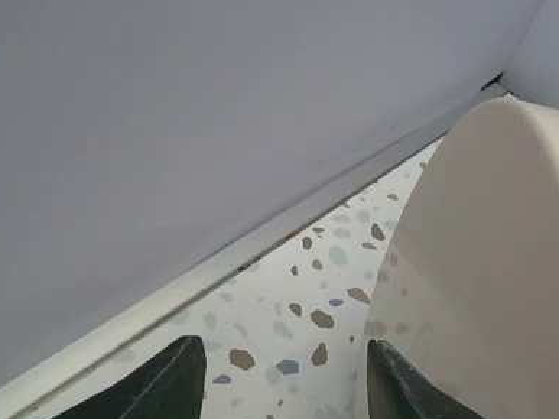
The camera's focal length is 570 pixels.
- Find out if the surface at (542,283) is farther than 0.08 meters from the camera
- yes
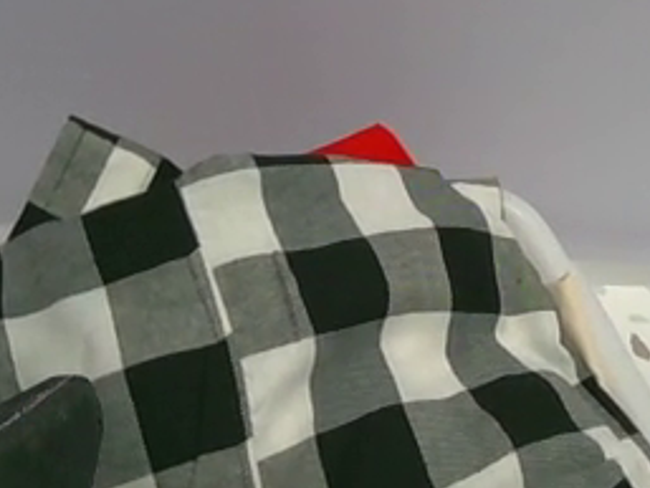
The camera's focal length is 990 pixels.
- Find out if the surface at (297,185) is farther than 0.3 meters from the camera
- yes
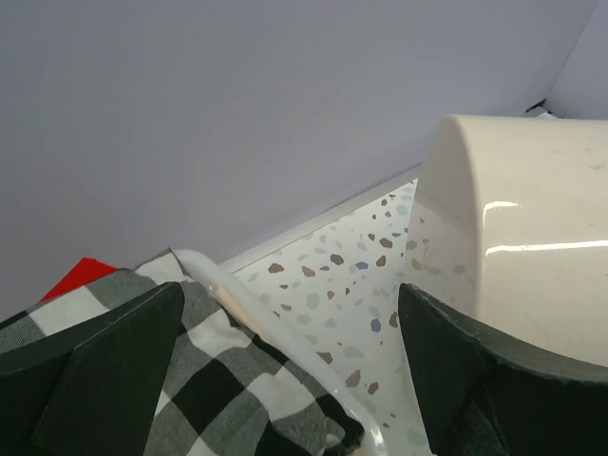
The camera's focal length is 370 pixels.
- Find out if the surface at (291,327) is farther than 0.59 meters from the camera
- no
